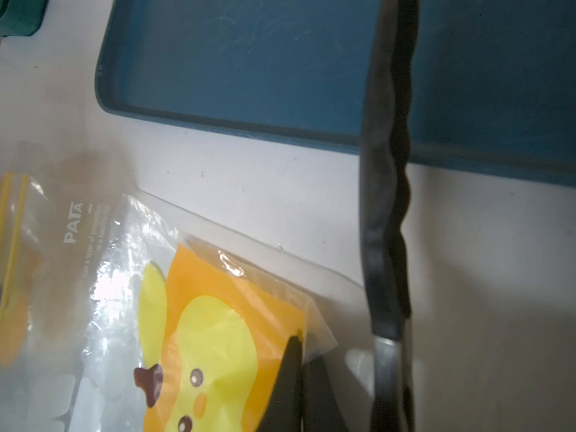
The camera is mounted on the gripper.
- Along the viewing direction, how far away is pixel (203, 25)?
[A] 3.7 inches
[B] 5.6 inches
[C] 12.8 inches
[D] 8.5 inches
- [B] 5.6 inches
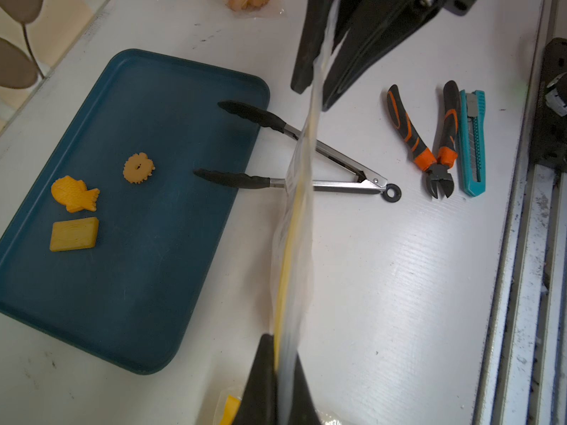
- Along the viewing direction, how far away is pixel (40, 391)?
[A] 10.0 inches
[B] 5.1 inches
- [A] 10.0 inches
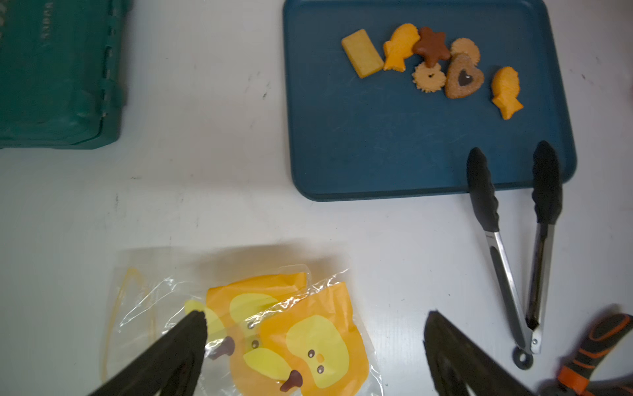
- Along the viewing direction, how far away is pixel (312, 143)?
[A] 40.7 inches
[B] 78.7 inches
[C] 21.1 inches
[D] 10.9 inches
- [D] 10.9 inches
